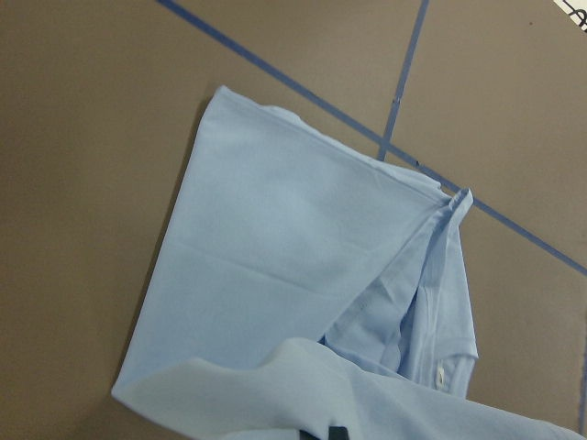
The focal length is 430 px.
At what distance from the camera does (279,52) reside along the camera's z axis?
43.4cm

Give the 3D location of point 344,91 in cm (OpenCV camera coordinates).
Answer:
(5.5, -14.2, 46.2)

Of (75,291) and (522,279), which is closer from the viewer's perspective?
(75,291)

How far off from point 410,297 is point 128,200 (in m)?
0.293

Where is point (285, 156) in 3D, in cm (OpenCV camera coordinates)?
(-0.8, -6.4, 41.5)

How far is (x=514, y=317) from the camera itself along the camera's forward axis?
530 mm

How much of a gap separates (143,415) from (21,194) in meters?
0.189

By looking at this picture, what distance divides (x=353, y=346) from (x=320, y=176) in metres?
0.170

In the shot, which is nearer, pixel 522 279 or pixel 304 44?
pixel 304 44

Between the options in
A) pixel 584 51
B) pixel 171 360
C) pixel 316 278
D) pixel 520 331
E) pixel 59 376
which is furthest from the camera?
pixel 584 51

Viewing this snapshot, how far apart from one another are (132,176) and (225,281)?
0.118 meters

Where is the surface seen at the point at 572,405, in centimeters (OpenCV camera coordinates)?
(36.3, 23.9, 55.2)

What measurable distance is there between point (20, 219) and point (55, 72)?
0.120 metres

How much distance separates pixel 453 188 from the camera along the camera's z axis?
1.689 feet

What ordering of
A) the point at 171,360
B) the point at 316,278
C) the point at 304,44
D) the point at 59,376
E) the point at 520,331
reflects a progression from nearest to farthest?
the point at 59,376, the point at 171,360, the point at 316,278, the point at 304,44, the point at 520,331

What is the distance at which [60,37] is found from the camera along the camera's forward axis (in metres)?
0.344

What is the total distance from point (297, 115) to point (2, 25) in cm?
25.5

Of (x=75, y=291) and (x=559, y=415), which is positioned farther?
(x=559, y=415)

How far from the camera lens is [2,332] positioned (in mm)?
298

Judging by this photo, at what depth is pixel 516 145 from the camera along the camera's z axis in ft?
1.915

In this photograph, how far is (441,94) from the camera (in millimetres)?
532

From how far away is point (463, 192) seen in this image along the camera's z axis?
1.694ft

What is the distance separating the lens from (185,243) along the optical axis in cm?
36.3
